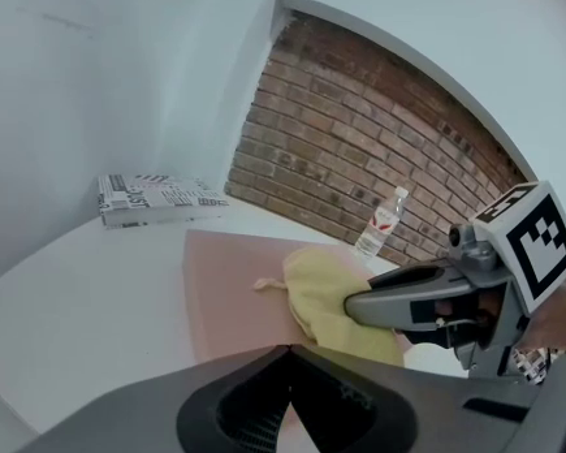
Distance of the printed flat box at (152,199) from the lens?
330 mm
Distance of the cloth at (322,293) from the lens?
172 mm
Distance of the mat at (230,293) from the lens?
178 mm
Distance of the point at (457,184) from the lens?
702 mm
